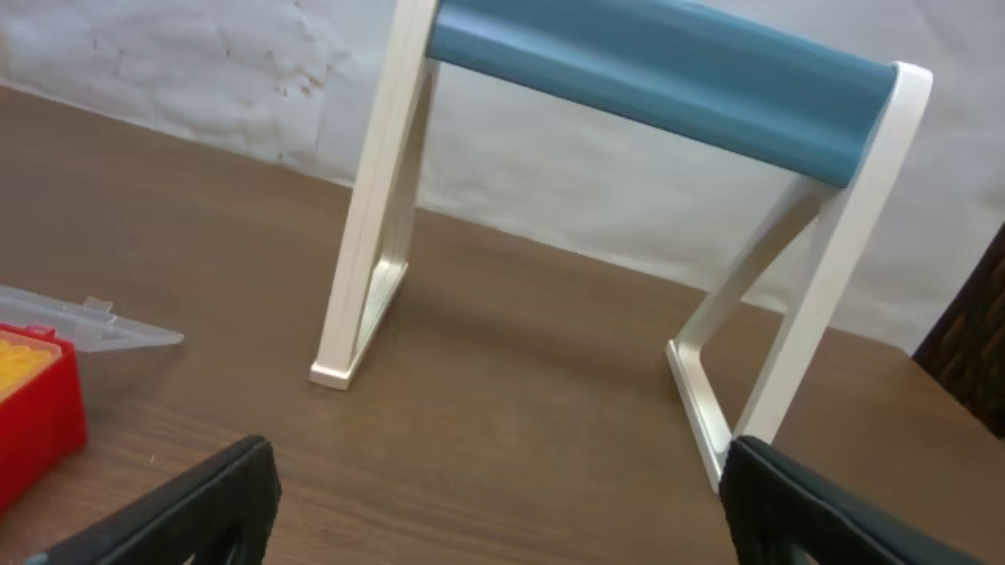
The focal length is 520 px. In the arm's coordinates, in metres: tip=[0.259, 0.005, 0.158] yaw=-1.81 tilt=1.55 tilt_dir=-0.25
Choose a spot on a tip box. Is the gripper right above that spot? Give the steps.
Tip box: pixel (32, 410)
Where the gripper would land: below the picture
Offset right in the picture ≈ -0.175 m
Offset up in the picture ≈ 0.094 m
Picture right, in the arm's axes = (cos(yaw), sin(yaw)) = (cos(-1.81), sin(-1.81)) = (-0.237, -0.972)
Picture up, in the arm's axes = (-sin(yaw), cos(yaw)) = (0.972, -0.237)
Move = offset right × picture right + offset up × picture up = -0.175 × (-0.237, -0.972) + 0.094 × (0.972, -0.237) = (0.133, 0.148) m
Target = tip + move = (0.259, 0.005) + (0.133, 0.148) = (0.392, 0.153) m
Distance to move = √(0.133² + 0.148²) = 0.199 m
Lined up (within 0.02 m)? 0.199 ≥ 0.02, so no
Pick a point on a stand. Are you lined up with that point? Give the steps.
Stand: pixel (660, 79)
Where the gripper would land: below the picture
Offset right in the picture ≈ 0.074 m
Offset up in the picture ≈ 0.245 m
Picture right, in the arm's axes = (cos(yaw), sin(yaw)) = (cos(-1.81), sin(-1.81)) = (-0.237, -0.972)
Picture up, in the arm's axes = (-sin(yaw), cos(yaw)) = (0.972, -0.237)
Move = offset right × picture right + offset up × picture up = 0.074 × (-0.237, -0.972) + 0.245 × (0.972, -0.237) = (0.221, -0.130) m
Target = tip + move = (0.259, 0.005) + (0.221, -0.130) = (0.480, -0.125) m
Distance to move = √(0.221² + (-0.130)²) = 0.256 m
Lined up (within 0.02 m)? 0.256 ≥ 0.02, so no
